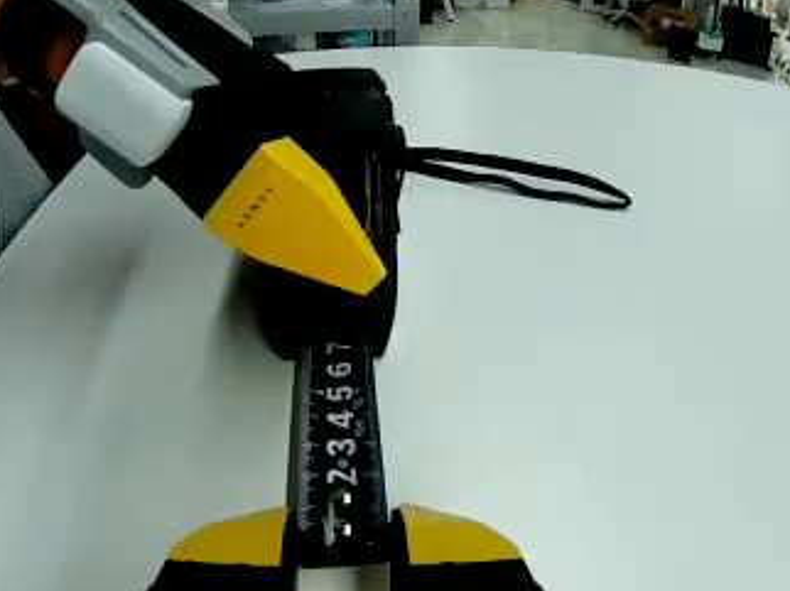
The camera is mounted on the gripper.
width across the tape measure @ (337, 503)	0.9 in
